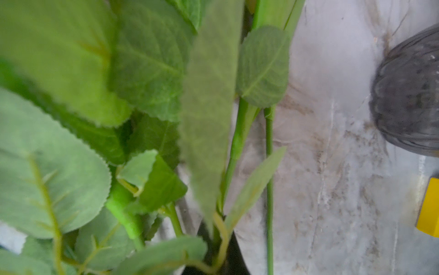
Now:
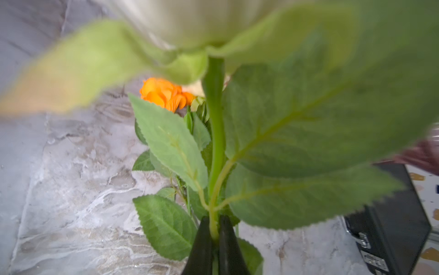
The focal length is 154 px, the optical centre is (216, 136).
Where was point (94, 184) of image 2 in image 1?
out of view
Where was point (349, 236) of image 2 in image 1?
out of view
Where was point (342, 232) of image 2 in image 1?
out of view
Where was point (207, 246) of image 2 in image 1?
on the gripper
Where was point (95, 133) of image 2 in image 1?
out of view
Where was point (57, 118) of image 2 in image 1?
out of view
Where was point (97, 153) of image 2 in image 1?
out of view
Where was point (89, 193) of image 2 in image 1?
out of view
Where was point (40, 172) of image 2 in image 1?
out of view
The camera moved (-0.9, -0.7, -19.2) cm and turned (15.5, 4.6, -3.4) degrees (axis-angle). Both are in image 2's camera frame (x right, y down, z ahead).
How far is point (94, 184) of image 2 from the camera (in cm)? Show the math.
Same point in image 1: out of view, so can't triangulate
Estimated depth: about 23.1 cm
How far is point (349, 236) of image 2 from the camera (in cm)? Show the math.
Same point in image 1: out of view, so can't triangulate
Estimated depth: about 38.4 cm
